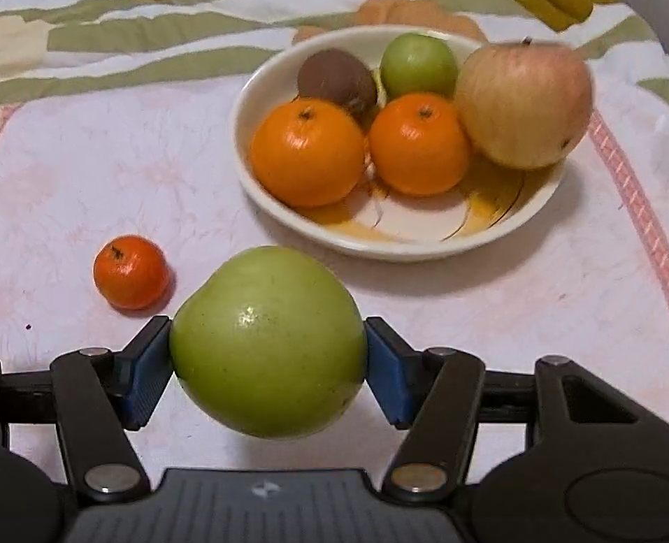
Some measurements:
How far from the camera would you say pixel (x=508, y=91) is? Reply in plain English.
Around 219 mm.
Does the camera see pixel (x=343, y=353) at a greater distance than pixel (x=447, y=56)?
no
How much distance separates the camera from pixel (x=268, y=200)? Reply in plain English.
About 251 mm.
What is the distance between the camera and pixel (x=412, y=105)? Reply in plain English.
It's 265 mm away.
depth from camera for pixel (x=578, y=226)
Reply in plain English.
278 mm.
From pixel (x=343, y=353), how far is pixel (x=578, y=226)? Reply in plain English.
About 216 mm apart.
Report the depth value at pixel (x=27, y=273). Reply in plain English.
Pixel (x=27, y=273) sits about 271 mm away.
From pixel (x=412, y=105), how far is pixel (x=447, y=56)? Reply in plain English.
Approximately 60 mm.
